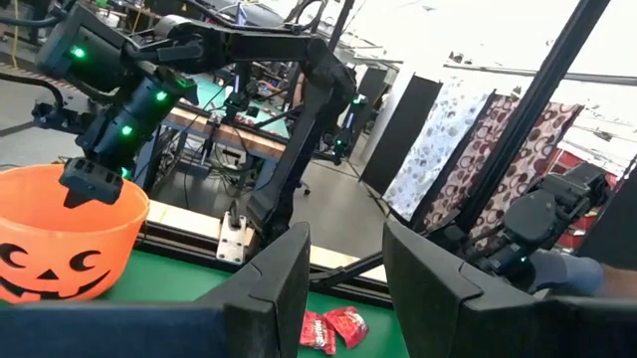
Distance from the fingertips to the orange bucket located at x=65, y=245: 388mm.
